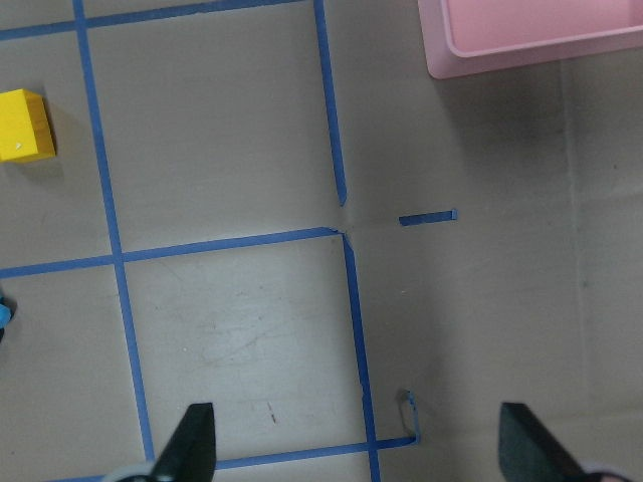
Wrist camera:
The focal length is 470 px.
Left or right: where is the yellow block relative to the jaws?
Left
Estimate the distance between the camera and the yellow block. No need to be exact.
17 inches
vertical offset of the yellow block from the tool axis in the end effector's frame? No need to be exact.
Up 5 inches
